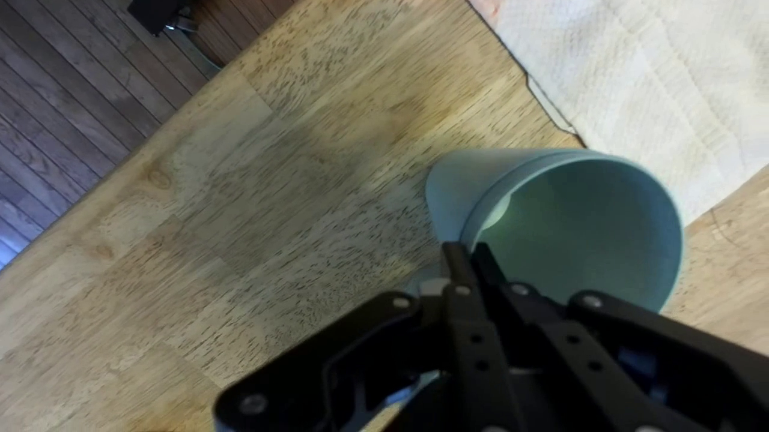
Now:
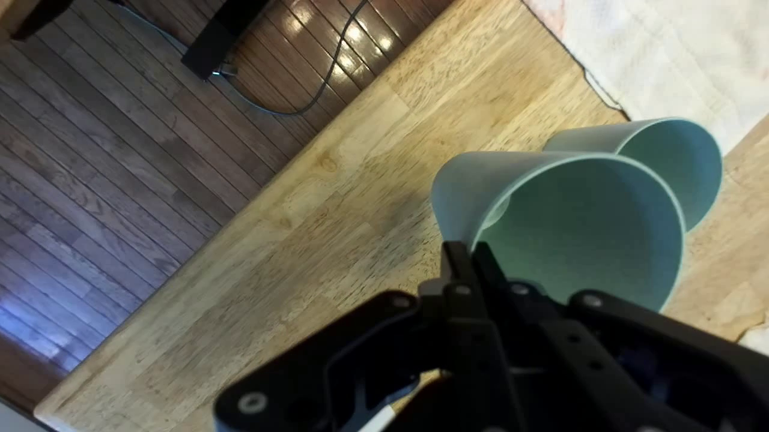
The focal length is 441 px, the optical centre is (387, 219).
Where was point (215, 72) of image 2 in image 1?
[169, 26]
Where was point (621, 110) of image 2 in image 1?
[576, 135]
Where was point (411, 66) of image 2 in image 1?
[276, 50]
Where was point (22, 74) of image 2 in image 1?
out of view
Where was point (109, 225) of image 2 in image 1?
[57, 186]
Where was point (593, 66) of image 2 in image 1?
[540, 71]
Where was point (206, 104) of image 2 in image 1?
[164, 61]
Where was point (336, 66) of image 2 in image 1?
hidden
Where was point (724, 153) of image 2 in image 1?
[714, 202]
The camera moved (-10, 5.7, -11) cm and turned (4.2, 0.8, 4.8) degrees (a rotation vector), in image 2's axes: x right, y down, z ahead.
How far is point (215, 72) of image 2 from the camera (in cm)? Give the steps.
In image 1: (169, 26)
Lens distortion: small
Corrected for the turn = (169, 26) rotated by (-4.2, -0.8, -4.8) degrees = (154, 81)
Parallax in x = 154 - 215 = -61 px
Pixels from centre = 154 - 387 = -233 px
Depth = (focal length * move right - pixels from centre * move ahead) / parallax = (441 * (-10) - (-233) * (-11)) / (-61) = (-4410 - 2563) / (-61) = -6973 / (-61) = 114.3 cm
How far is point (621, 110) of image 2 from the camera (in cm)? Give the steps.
In image 1: (576, 135)
Lens distortion: small
Corrected for the turn = (576, 135) rotated by (-4.2, -0.8, -4.8) degrees = (560, 154)
Parallax in x = 560 - 621 = -61 px
Pixels from centre = 560 - 387 = 173 px
Depth = (focal length * move right - pixels from centre * move ahead) / parallax = (441 * (-10) - 173 * (-11)) / (-61) = (-4410 - (-1903)) / (-61) = -2507 / (-61) = 41.1 cm
